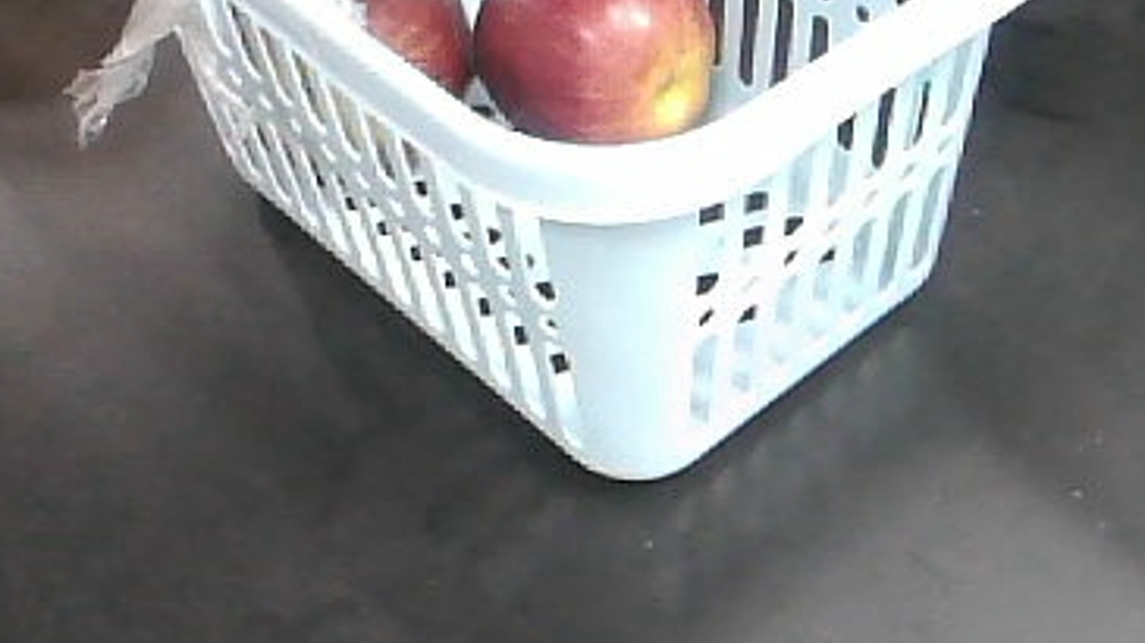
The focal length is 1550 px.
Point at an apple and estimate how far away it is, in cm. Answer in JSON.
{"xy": [594, 39], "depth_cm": 50.5}
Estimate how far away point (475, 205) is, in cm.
39.6
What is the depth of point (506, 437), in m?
0.477
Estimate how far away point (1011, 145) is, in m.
0.566
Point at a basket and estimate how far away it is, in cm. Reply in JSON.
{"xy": [829, 161], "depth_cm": 40.7}
